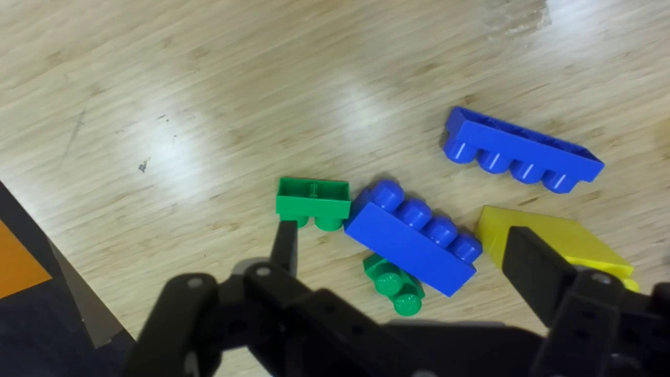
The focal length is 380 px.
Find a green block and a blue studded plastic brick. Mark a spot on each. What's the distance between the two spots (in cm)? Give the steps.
Green block: at (310, 198), depth ≈ 31.5 cm
Blue studded plastic brick: at (510, 148), depth ≈ 30.5 cm
Difference across the image ≈ 16.4 cm
Depth difference = 31.5 − 30.5 = 1.0 cm
Distance = √(difference across the image² + depth difference²) = √(16.4² + 1.0²) = 16.4 cm
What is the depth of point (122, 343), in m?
1.436
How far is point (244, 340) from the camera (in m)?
0.115
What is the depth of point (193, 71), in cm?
30.1
